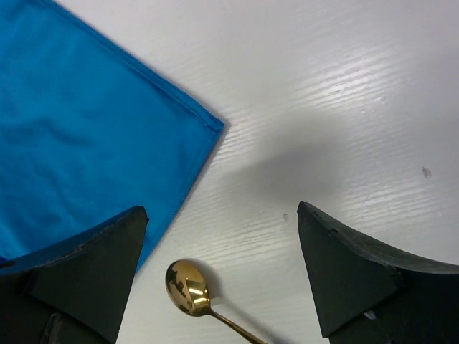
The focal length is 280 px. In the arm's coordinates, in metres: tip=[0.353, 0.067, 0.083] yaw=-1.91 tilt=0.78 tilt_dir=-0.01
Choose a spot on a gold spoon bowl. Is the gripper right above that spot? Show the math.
Gold spoon bowl: at (185, 286)
Spot straight below the gripper: (249, 189)
Error right in the image ≈ -0.050 m
Error up in the image ≈ -0.079 m
Image right, in the arm's axes = (cos(yaw), sin(yaw)) = (cos(-1.91), sin(-1.91)) = (-0.333, -0.943)
Image up, in the arm's axes = (-sin(yaw), cos(yaw)) = (0.943, -0.333)
Move = error right * image right + error up * image up = -0.050 * (-0.333, -0.943) + (-0.079) * (0.943, -0.333) = (-0.058, 0.073) m
New position = tip + move = (0.353, 0.067) + (-0.058, 0.073) = (0.295, 0.140) m
Distance to move = sqrt((-0.058)^2 + 0.073^2) = 0.093 m
Lined up (within 0.02 m)? 0.093 >= 0.02, so no
